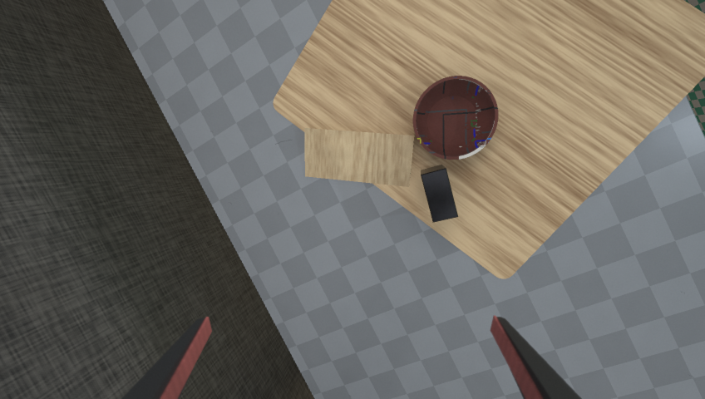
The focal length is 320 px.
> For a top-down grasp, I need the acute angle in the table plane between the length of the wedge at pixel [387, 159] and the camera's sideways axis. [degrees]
4 deg.
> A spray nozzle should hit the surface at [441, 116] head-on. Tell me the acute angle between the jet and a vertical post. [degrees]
0 deg.
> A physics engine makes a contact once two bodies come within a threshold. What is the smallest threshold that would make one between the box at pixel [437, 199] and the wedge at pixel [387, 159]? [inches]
0.4 inches.
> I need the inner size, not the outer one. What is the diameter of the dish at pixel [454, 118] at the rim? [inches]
3.0 inches.
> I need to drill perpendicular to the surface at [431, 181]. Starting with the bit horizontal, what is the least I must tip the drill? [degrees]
90 deg.
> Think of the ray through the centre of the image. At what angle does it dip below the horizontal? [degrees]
75 deg.
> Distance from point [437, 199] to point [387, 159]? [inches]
3.6 inches.
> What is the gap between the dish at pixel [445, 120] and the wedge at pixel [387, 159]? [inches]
0.2 inches.
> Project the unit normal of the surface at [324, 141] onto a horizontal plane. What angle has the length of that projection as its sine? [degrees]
10 deg.
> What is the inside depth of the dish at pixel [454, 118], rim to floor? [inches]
1.1 inches.
